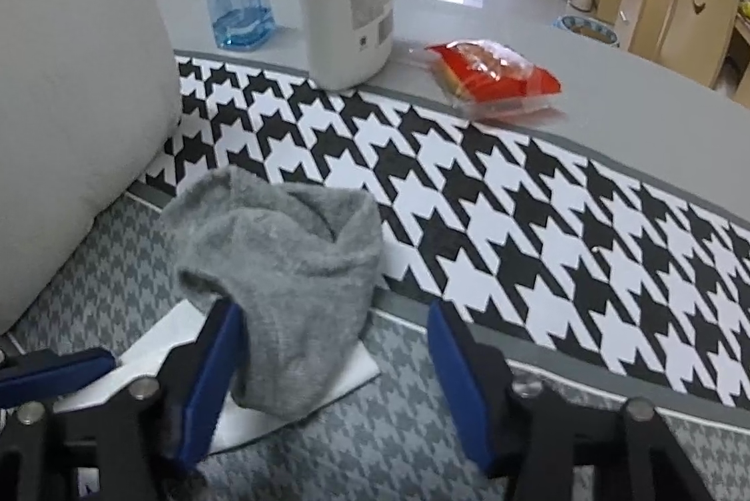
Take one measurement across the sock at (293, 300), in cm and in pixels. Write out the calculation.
Actual size ≈ 6.9 cm
Endpoints: (175, 279), (369, 315)
Size in pixels = √((369 - 175)² + (315 - 279)²) = 197 px
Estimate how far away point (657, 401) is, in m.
0.112
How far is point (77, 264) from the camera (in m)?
0.180
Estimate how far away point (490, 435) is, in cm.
6.6
